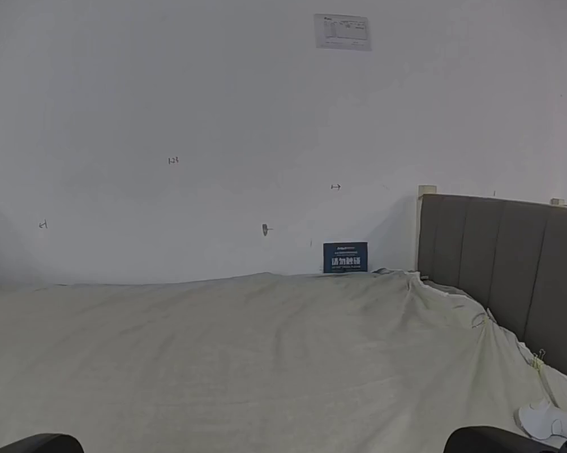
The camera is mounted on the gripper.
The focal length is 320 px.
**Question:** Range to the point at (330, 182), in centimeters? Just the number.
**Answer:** 119.7

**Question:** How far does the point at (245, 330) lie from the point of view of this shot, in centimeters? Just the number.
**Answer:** 69.8

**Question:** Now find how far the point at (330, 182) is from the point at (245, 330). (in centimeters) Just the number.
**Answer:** 69.0

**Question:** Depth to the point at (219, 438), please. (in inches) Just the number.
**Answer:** 14.2

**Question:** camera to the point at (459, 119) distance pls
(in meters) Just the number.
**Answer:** 1.191

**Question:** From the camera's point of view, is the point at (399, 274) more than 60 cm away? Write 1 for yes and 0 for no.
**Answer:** 1

